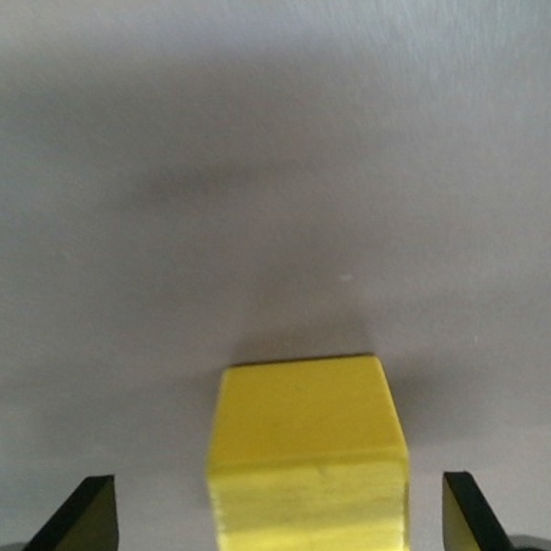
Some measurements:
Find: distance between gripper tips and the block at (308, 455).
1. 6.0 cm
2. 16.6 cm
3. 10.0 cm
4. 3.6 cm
4. 3.6 cm
